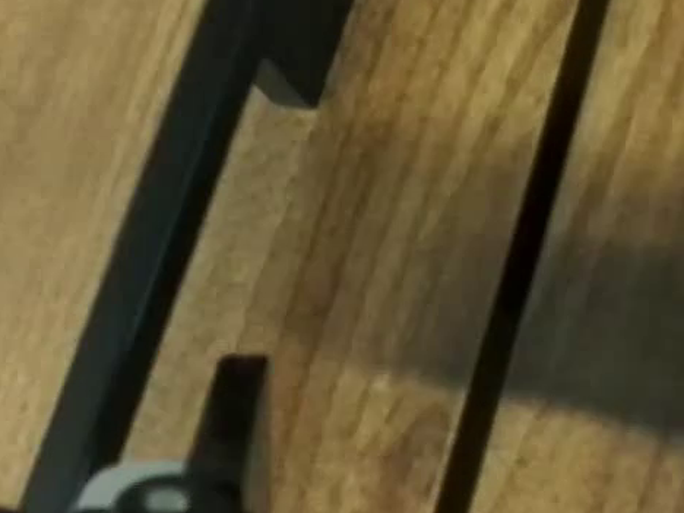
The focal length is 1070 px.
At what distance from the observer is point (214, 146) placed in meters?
0.183

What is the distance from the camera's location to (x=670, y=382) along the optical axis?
17.2 centimetres

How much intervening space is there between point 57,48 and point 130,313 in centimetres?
9.5

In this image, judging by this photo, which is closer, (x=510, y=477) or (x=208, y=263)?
(x=510, y=477)

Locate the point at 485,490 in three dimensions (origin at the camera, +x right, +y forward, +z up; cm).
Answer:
(2.4, 17.7, -3.9)

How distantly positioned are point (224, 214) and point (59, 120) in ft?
0.165

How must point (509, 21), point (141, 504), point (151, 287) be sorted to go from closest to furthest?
point (141, 504) < point (151, 287) < point (509, 21)

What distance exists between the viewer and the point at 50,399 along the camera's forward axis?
214 mm

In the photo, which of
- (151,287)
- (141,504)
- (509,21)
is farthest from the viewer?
(509,21)

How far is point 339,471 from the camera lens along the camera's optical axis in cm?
18.7

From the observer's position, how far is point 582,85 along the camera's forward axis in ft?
0.640

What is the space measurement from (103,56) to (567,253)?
0.377 ft

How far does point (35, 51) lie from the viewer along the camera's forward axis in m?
0.247

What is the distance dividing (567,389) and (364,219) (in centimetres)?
5.0

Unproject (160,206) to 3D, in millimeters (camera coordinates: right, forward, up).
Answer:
(-30, 178, 8)

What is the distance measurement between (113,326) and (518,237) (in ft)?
0.235

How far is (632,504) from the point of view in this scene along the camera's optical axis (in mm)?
168

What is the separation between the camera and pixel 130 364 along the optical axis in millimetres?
174

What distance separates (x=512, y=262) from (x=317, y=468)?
5.0 centimetres

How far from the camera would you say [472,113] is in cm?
20.1

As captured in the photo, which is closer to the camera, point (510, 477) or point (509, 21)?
point (510, 477)

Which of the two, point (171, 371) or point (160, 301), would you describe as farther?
point (171, 371)

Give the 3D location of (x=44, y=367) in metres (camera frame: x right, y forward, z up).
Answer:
(-0.060, 0.217, -0.023)
